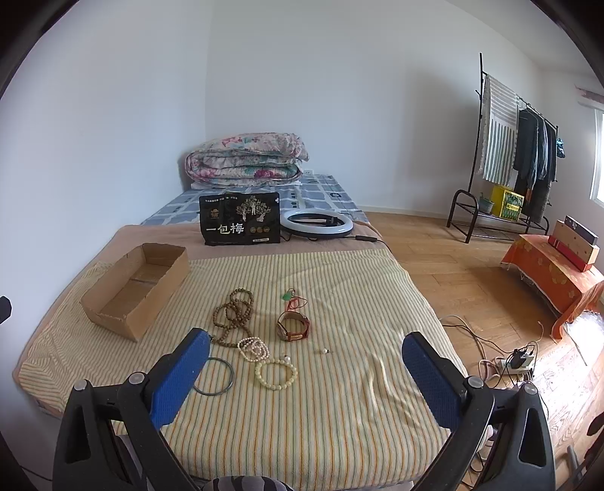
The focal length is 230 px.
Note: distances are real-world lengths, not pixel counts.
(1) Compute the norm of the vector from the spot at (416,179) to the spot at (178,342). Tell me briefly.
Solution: Around 2.124 metres, point to point.
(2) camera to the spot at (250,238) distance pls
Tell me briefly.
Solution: About 0.661 metres from the camera.
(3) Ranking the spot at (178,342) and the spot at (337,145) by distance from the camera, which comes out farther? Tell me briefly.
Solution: the spot at (337,145)
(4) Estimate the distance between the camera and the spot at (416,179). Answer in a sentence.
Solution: That's 1.828 metres.
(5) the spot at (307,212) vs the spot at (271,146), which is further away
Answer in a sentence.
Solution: The spot at (271,146) lies farther out.
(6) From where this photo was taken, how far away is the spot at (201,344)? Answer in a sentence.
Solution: It's about 0.098 metres away.
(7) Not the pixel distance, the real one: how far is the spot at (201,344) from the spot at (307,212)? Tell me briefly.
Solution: Estimated: 0.815 metres.
